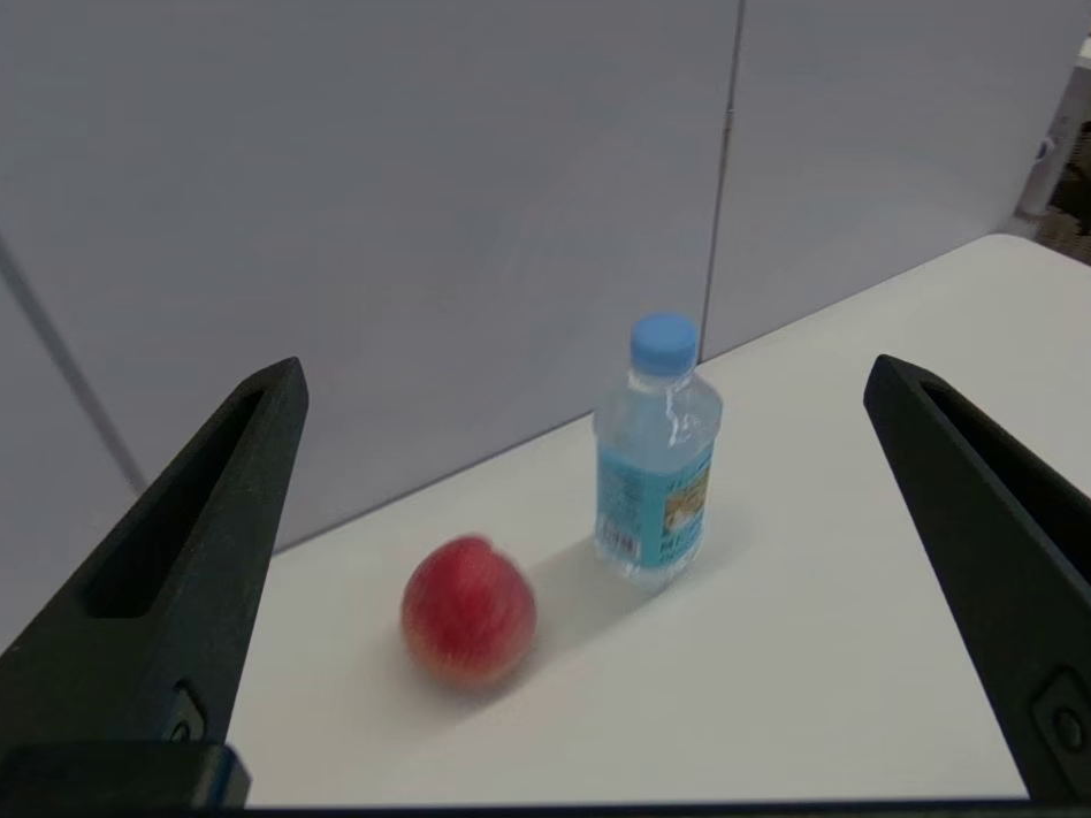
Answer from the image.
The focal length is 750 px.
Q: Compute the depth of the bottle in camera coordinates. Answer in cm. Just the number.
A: 37.7
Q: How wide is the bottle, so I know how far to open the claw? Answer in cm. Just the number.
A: 6.0
